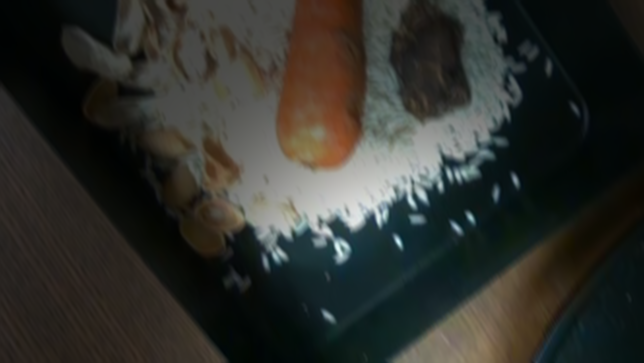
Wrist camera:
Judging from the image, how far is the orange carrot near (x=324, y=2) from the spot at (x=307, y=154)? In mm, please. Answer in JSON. {"value_mm": 56}
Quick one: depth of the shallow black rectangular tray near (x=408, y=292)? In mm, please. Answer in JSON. {"value_mm": 260}
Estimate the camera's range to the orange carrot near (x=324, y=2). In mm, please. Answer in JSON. {"value_mm": 232}
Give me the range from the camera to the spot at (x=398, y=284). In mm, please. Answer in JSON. {"value_mm": 263}
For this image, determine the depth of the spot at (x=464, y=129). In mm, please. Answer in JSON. {"value_mm": 260}
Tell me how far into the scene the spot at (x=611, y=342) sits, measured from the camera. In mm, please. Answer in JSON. {"value_mm": 267}
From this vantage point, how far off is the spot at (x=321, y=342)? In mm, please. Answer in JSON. {"value_mm": 262}
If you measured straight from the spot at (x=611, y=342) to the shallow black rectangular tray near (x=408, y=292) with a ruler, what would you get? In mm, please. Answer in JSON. {"value_mm": 97}
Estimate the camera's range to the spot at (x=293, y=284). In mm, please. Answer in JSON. {"value_mm": 261}
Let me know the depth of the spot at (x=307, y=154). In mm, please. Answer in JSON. {"value_mm": 230}
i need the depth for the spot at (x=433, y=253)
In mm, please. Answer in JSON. {"value_mm": 263}
